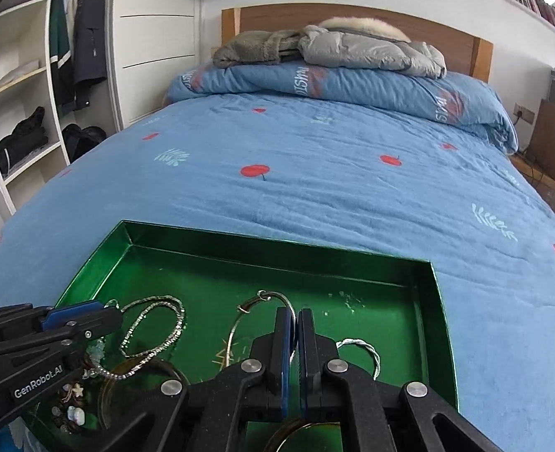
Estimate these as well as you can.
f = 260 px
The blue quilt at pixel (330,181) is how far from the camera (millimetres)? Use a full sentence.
Along the camera's viewing axis, the blue quilt at pixel (330,181) is 358 mm out.
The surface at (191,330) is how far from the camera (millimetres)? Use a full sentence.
Along the camera's viewing axis, the surface at (191,330) is 174 mm out.
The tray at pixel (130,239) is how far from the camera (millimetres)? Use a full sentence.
Along the camera's viewing axis, the tray at pixel (130,239) is 243 mm out.
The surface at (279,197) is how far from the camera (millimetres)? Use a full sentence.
Along the camera's viewing axis, the surface at (279,197) is 321 mm out.
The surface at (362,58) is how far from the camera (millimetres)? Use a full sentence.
Along the camera's viewing axis, the surface at (362,58) is 761 mm out.
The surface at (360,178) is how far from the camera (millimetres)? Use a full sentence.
Along the camera's viewing axis, the surface at (360,178) is 367 mm out.
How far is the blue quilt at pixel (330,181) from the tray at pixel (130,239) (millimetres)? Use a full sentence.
The real-world distance between the blue quilt at pixel (330,181) and the tray at pixel (130,239) is approximately 270 mm.
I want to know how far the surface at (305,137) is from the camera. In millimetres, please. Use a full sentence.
From the lens, the surface at (305,137) is about 506 mm away.
